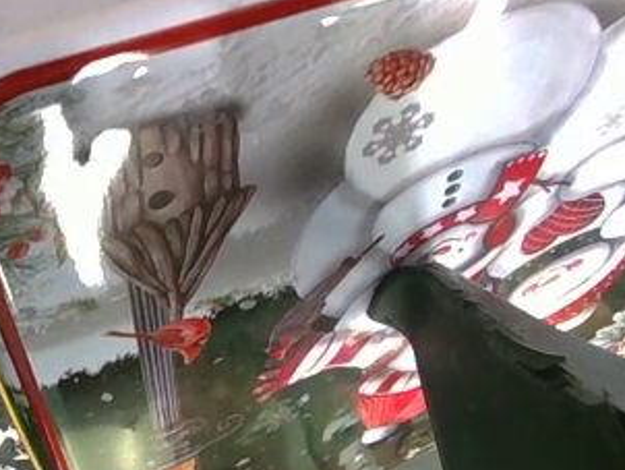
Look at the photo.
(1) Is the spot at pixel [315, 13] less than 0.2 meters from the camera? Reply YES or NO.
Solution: YES
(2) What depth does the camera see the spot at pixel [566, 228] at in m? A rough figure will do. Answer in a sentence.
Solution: The spot at pixel [566, 228] sits about 0.17 meters away.
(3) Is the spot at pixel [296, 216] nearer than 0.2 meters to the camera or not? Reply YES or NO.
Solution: YES
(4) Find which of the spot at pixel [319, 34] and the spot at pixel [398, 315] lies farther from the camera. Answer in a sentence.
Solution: The farther one is the spot at pixel [398, 315].
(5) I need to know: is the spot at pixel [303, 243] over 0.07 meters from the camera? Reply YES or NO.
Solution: YES
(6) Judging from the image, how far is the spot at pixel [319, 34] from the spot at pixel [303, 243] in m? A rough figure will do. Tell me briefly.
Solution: Just about 0.04 meters.
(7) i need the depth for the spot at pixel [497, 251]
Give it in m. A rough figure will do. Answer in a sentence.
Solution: Its depth is about 0.16 meters.
